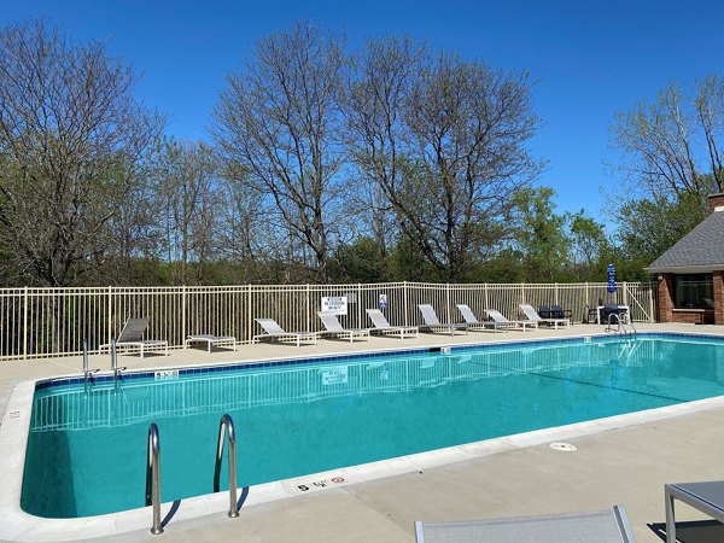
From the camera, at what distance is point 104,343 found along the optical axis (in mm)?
13727

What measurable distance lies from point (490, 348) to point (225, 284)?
11382 millimetres

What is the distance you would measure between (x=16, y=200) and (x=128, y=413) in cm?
873

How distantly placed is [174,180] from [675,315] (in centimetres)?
2117

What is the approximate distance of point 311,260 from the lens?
23000mm

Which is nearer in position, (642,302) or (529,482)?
(529,482)

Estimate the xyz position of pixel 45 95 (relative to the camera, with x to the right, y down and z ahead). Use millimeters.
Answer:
(-8124, -4503, 14672)

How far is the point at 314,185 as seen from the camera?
2206cm

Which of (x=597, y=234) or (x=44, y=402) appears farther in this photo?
(x=597, y=234)

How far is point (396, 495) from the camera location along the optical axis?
409cm

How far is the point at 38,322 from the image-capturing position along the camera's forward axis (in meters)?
13.0

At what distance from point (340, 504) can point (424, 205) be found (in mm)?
20801

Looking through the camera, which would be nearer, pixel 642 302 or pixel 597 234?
pixel 642 302

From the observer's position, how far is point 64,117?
14727 mm

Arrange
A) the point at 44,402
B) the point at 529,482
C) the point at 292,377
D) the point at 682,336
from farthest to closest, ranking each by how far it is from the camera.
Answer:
1. the point at 682,336
2. the point at 292,377
3. the point at 44,402
4. the point at 529,482

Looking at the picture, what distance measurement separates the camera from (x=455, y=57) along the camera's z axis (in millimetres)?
23000

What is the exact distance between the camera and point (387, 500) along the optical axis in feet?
13.1

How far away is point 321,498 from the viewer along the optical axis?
402cm

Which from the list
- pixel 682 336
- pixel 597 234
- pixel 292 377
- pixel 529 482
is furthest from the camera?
pixel 597 234

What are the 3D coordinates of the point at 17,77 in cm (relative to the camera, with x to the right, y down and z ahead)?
(-870, -489, 1445)

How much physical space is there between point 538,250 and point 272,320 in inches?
1264

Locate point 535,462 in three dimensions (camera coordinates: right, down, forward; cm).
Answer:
(149, 164, 491)

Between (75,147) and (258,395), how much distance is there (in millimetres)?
9253
